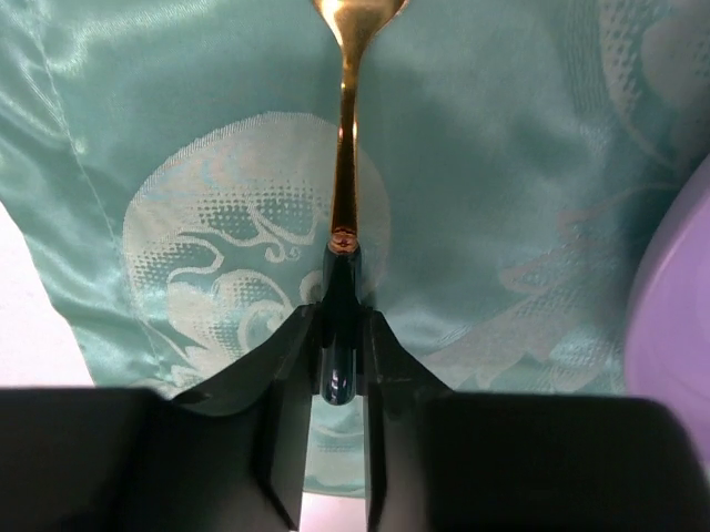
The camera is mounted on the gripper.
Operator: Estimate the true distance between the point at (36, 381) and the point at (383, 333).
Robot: 18.4 cm
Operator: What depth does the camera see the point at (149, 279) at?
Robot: 15.1 cm
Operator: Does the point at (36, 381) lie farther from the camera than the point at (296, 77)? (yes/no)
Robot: yes
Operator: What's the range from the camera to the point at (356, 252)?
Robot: 12.6 cm
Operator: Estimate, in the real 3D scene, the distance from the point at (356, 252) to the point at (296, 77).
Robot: 4.9 cm
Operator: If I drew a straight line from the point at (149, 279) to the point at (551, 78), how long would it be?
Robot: 13.6 cm
